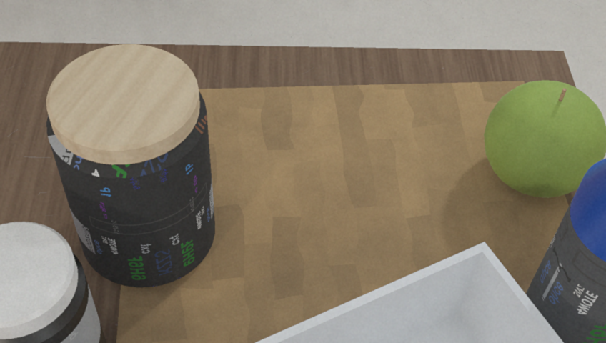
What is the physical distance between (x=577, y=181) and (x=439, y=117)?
0.127 m

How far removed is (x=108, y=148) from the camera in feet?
1.355

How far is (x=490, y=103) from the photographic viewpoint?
0.638 meters

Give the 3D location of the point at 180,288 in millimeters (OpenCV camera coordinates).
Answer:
(-80, 76, 518)

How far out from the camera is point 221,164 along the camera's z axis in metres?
0.586

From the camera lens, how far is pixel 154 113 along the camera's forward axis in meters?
0.429

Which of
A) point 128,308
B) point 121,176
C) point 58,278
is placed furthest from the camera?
point 128,308

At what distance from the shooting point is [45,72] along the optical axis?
64.2 cm

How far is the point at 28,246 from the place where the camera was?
40.7cm

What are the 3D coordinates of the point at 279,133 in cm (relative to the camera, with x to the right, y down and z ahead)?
(-1.8, -2.9, 60.8)

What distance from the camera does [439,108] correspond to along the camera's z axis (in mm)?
632

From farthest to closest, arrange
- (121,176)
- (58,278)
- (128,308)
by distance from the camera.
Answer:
(128,308) > (121,176) > (58,278)

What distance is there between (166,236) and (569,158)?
0.266m

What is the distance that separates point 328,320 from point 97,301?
0.557 ft

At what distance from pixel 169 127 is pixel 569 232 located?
221 mm

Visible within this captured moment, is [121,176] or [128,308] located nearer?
[121,176]

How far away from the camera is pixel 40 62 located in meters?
0.649

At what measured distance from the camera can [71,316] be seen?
0.404m

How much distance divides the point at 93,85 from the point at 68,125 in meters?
0.031

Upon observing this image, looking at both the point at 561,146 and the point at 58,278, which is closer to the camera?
the point at 58,278

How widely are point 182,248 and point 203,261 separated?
0.134 ft

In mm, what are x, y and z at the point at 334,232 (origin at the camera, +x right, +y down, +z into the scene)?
(22, 42, 551)

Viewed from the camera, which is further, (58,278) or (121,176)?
(121,176)
